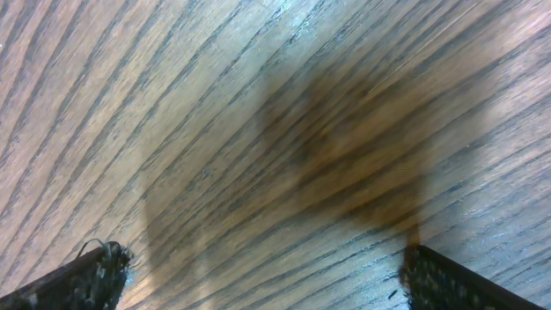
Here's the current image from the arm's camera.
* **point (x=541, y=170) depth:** 0.083 meters
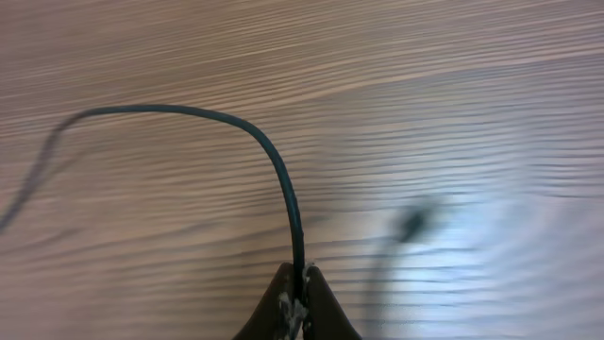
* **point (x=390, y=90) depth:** 0.208 meters
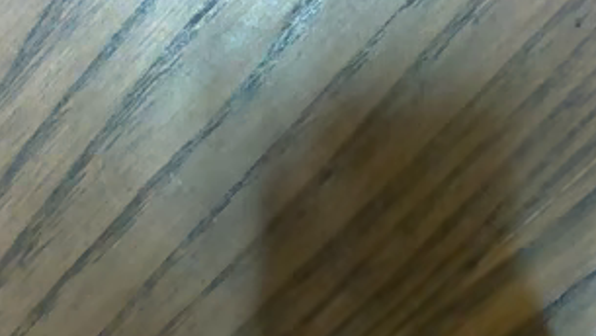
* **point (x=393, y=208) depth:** 0.101 meters
